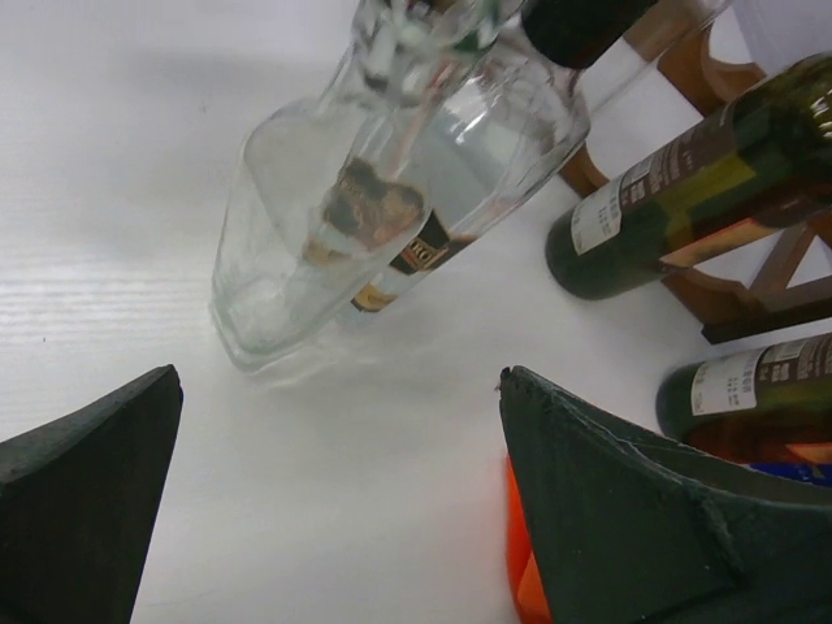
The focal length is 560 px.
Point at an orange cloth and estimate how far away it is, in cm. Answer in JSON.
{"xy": [524, 581], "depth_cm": 33.4}
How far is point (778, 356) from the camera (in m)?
0.342
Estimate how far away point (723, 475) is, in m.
0.078
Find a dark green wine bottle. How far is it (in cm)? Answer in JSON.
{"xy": [793, 152], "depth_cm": 26.3}
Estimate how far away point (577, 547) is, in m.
0.100
